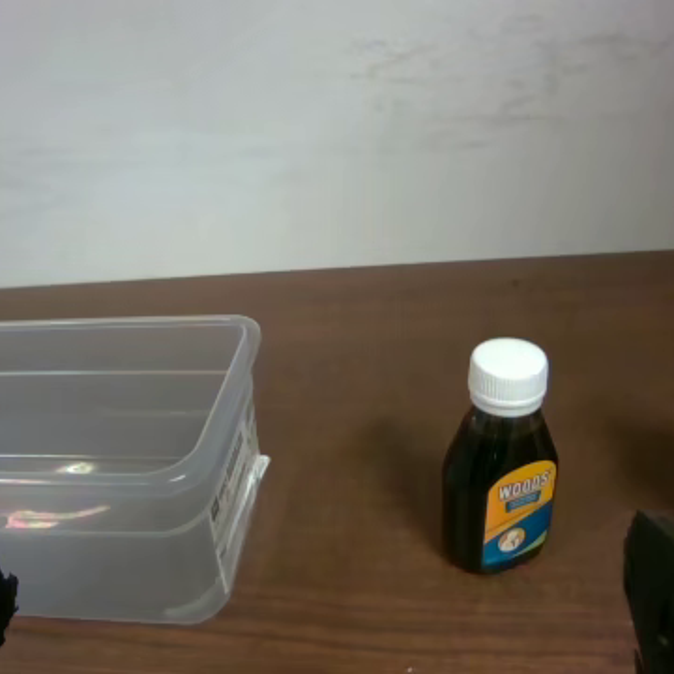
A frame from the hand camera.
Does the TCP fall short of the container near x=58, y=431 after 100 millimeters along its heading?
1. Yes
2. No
1
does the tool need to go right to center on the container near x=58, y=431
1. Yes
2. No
2
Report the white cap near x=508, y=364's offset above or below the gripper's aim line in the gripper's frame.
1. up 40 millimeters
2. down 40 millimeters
2
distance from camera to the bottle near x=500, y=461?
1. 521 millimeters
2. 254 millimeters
2
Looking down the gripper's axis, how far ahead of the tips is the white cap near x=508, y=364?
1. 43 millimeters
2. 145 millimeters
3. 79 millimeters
2
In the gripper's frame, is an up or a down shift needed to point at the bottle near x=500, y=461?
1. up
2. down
2
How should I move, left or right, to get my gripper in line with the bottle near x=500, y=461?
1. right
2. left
1
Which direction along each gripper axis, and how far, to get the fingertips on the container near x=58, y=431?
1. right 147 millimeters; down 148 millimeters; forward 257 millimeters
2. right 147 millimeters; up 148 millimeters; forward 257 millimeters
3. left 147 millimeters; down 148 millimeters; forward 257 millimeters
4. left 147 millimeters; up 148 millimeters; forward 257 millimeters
3
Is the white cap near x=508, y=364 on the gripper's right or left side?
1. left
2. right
2
